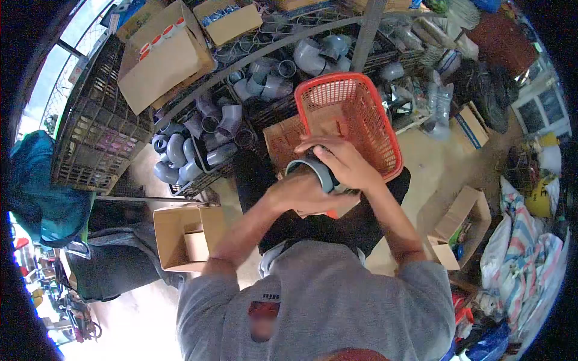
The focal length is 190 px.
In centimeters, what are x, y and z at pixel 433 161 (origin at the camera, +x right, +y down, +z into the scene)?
(94.8, -14.9, 99.4)

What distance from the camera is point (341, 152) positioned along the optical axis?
1.071 feet

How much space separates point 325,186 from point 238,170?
682mm

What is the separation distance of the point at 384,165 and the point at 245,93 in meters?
0.750

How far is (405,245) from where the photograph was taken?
1.173 feet

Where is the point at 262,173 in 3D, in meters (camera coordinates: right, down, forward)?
(-0.163, -0.050, 0.939)

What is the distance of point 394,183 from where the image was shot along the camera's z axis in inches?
24.40

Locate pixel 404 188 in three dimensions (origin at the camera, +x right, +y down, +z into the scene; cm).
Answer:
(42.4, 1.8, 62.7)

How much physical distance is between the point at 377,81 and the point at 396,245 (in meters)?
0.956

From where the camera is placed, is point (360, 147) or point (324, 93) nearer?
point (324, 93)

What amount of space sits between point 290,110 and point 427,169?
3.170 ft

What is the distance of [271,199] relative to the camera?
0.347 m

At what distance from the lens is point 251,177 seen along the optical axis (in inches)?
37.06

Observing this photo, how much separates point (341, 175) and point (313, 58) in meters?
0.760

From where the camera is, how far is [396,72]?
2.945 ft

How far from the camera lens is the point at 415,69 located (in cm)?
89.2

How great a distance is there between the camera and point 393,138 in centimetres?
58.2

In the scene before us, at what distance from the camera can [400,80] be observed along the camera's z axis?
3.003 ft

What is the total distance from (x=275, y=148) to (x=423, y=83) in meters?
1.116
